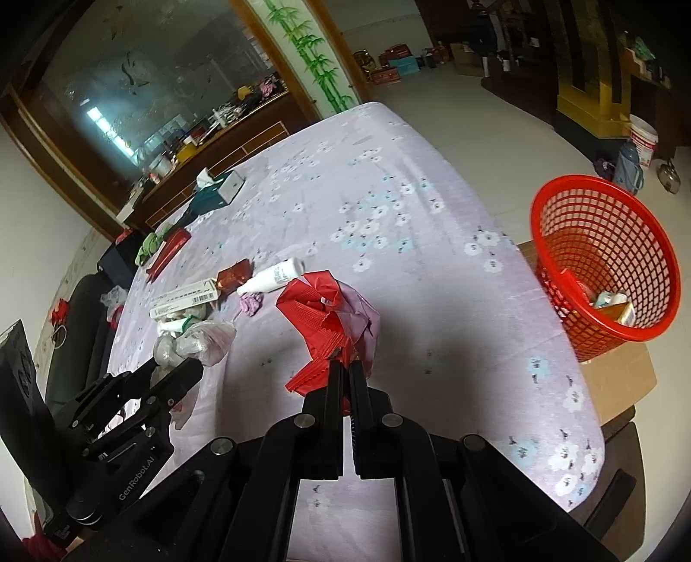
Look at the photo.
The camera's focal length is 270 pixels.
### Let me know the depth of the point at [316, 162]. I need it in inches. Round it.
20 inches

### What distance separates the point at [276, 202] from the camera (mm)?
473 millimetres

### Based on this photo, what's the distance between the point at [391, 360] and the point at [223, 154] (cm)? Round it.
119 centimetres

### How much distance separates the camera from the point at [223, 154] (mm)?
990 millimetres

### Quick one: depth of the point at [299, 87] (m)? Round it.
0.84 metres

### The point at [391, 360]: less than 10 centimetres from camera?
no

